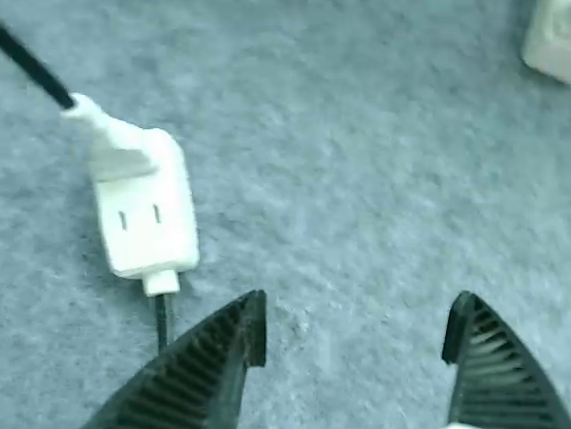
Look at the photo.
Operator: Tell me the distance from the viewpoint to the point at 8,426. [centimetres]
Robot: 16.6 centimetres.
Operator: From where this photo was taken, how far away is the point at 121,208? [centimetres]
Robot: 16.3 centimetres.
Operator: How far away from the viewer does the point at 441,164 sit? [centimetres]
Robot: 19.4 centimetres.
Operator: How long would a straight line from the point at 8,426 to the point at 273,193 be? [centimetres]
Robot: 12.5 centimetres.
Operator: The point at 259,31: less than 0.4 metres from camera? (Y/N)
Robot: Y.
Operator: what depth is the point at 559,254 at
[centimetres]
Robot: 19.1 centimetres.
